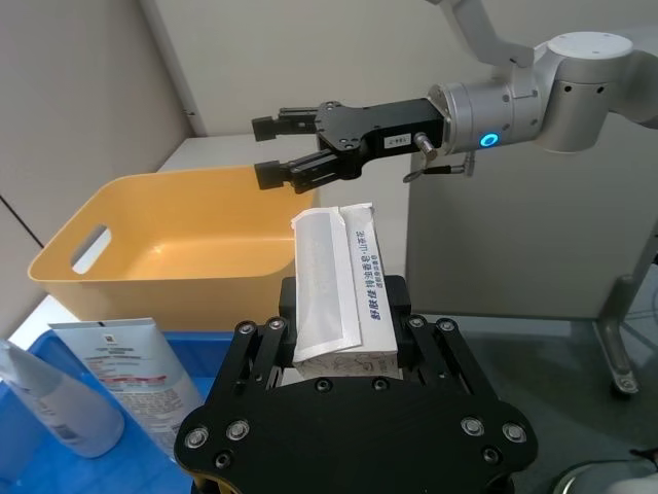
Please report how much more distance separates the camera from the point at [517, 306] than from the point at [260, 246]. 0.599 meters
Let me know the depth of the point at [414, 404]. 0.107 meters
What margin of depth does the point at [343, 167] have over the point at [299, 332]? 0.157 meters
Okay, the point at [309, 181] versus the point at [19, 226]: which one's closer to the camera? The point at [309, 181]
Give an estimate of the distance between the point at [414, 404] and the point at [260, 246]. 0.484 meters
